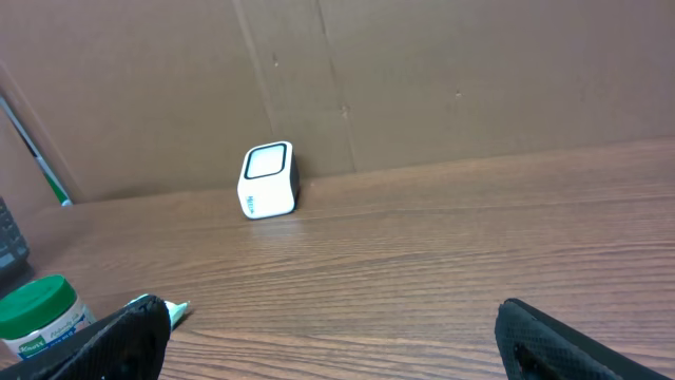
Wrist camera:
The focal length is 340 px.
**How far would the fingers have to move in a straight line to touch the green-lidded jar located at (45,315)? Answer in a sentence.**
The distance separating the green-lidded jar located at (45,315) from the fingertips is 37.6 centimetres.

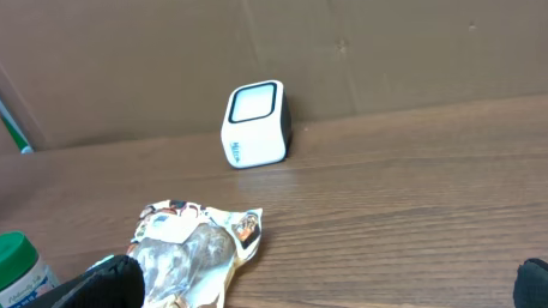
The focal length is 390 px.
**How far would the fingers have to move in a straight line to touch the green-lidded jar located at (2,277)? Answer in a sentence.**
The distance separating the green-lidded jar located at (2,277) from the fingertips is 37.6 centimetres.

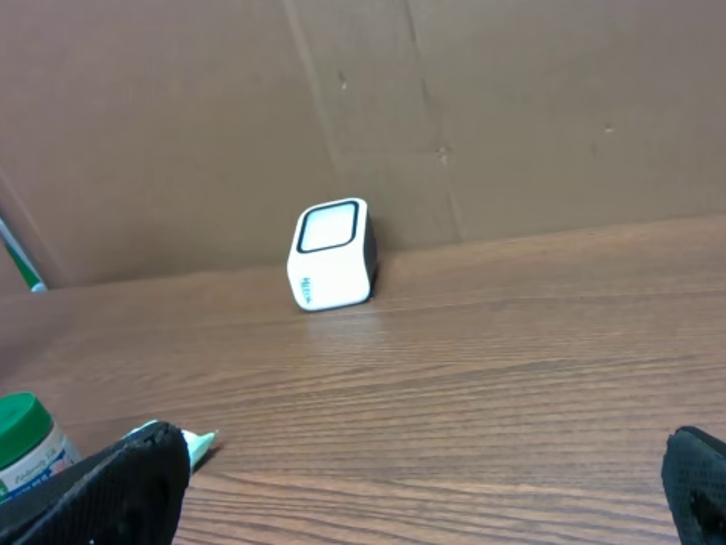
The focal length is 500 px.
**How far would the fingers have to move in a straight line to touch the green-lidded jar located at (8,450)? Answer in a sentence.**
The distance separating the green-lidded jar located at (8,450) from the fingertips is 37.6 centimetres.

